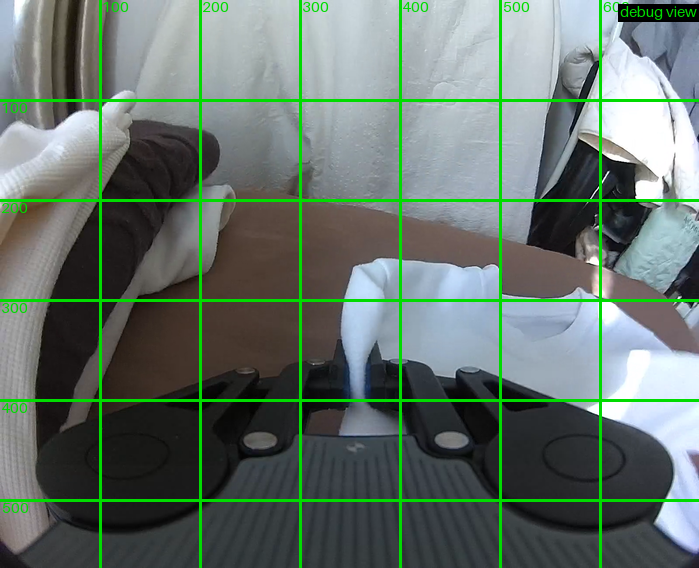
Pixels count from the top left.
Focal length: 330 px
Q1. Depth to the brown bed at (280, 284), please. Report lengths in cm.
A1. Approx. 24.8 cm.

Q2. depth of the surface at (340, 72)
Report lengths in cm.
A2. Approx. 40.3 cm.

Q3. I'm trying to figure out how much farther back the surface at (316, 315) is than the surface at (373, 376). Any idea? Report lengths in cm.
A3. Approx. 13.0 cm.

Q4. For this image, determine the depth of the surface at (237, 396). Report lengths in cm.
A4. Approx. 7.8 cm.

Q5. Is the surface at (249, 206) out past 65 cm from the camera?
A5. No.

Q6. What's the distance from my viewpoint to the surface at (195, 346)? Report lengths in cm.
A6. Approx. 19.2 cm.

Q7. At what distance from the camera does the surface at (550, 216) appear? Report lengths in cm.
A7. Approx. 72.0 cm.

